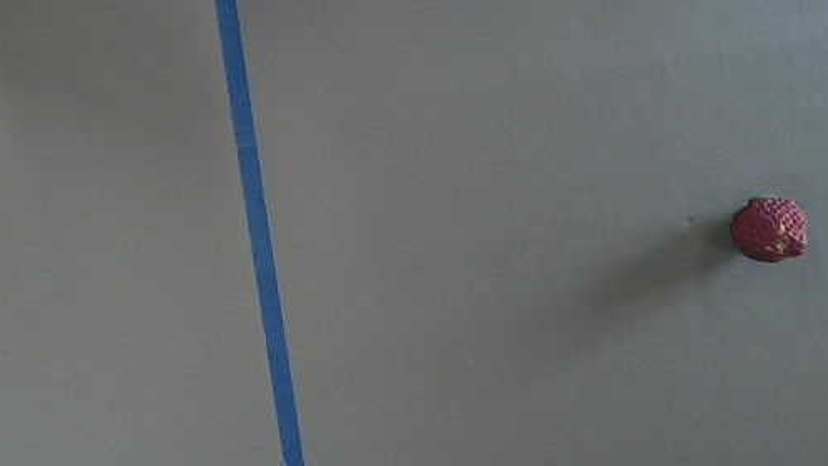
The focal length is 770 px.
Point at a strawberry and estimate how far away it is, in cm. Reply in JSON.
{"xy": [770, 225], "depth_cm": 34.5}
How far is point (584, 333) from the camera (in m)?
0.376
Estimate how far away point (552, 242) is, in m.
0.373
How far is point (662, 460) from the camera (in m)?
0.382
